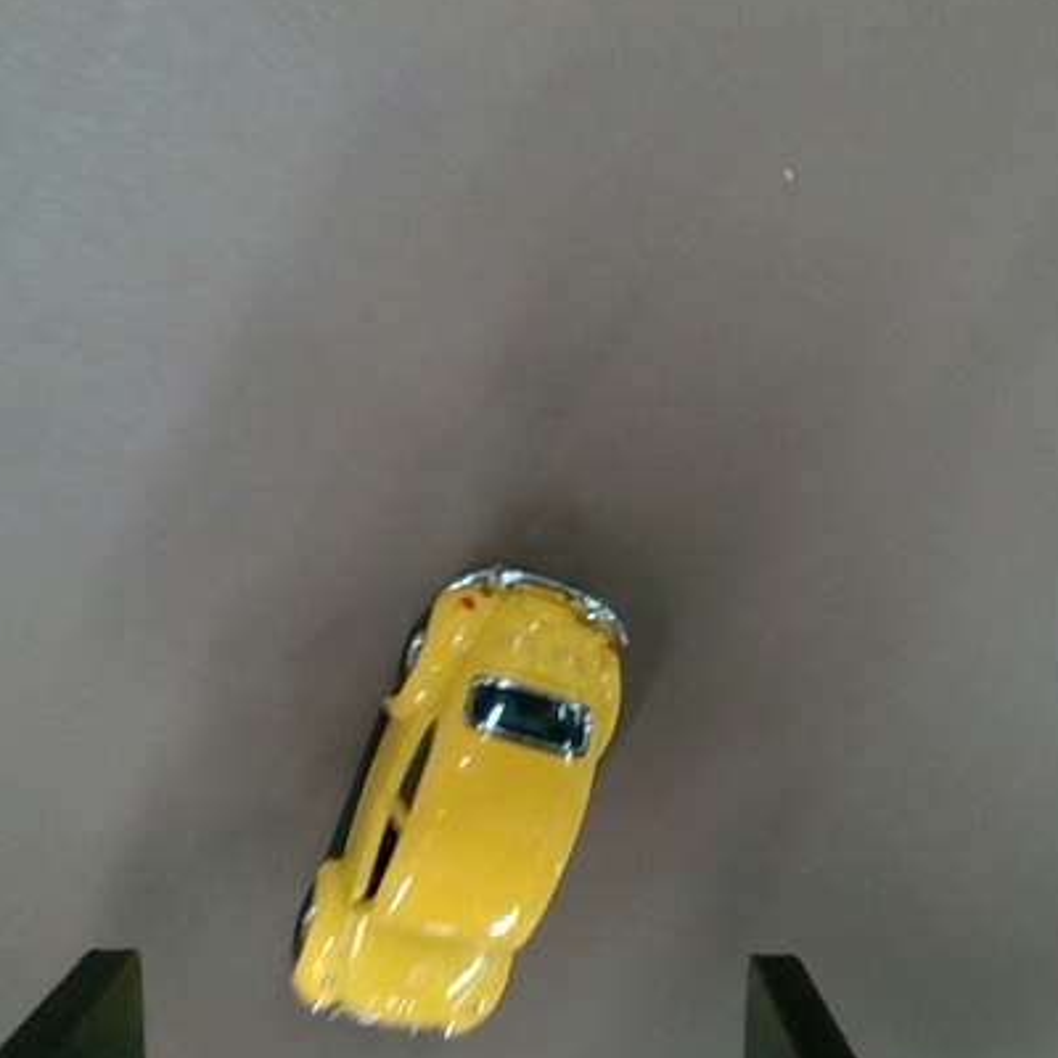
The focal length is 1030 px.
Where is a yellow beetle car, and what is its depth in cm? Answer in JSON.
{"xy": [461, 821], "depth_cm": 20.0}
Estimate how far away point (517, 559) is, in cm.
22.1
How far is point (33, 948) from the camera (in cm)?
22.3
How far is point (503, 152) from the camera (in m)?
0.196
